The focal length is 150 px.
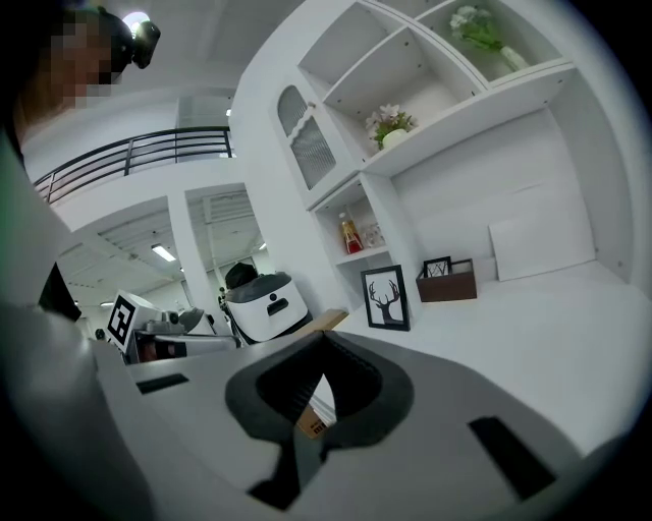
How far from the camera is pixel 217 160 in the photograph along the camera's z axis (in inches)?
64.04

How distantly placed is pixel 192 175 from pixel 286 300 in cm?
194.9

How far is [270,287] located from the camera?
3.414ft

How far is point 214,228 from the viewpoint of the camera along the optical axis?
2.841 metres

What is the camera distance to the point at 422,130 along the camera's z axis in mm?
277

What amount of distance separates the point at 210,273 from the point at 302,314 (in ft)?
12.402

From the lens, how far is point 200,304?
1270 mm

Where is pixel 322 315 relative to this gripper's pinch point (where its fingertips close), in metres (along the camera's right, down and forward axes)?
(-0.026, 0.347, 0.900)

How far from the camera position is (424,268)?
0.576 m

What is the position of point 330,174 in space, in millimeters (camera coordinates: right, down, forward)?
(11, -287, 496)

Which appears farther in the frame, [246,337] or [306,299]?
[306,299]

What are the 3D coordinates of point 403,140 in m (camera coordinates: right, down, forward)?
(0.196, -0.298, 0.315)

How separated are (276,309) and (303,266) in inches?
17.17

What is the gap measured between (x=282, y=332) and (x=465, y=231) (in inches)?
46.15

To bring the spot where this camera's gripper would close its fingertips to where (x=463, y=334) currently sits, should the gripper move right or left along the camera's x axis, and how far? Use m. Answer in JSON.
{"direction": "right", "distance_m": 0.347}

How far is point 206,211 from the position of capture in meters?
2.164

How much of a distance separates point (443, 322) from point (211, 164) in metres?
2.645

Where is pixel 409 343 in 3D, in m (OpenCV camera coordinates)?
(0.223, 0.236, 0.361)

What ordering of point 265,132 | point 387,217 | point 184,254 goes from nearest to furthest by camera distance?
1. point 387,217
2. point 265,132
3. point 184,254

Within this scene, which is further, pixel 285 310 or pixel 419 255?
pixel 285 310

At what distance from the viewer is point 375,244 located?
0.505 m

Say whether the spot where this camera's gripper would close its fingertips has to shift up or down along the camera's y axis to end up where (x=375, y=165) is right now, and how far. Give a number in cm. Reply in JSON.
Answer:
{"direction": "up", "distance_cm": 33.7}

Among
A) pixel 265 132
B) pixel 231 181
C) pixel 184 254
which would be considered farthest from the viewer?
pixel 231 181

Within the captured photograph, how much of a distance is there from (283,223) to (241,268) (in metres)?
0.533

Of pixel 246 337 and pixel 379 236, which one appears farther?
pixel 246 337

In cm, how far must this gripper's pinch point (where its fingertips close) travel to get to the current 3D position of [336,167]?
50.7

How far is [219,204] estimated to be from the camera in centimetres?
220.8
